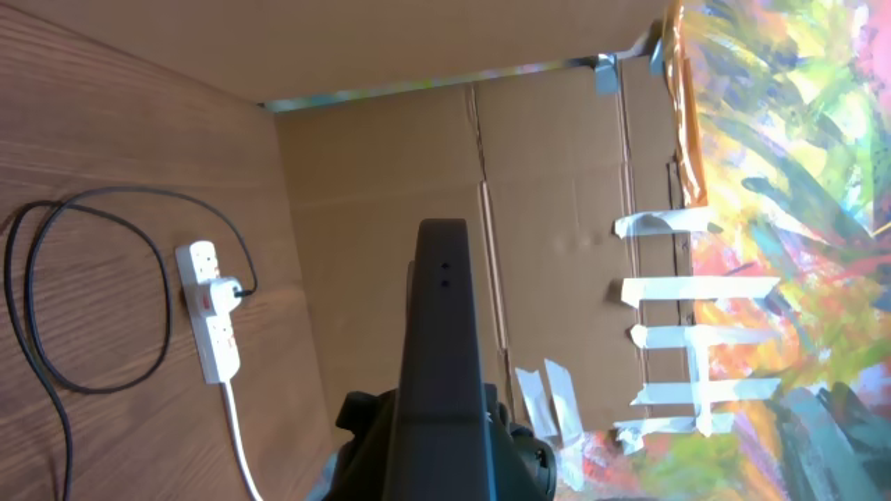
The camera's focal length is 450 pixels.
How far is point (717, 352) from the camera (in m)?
0.992
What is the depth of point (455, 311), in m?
0.096
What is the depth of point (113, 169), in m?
0.536
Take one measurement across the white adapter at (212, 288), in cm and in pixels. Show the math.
True size ≈ 20.9 cm
Edges: (201, 240), (232, 376)
Apparent size = √((232 - 201)² + (376 - 240)²) = 139 px
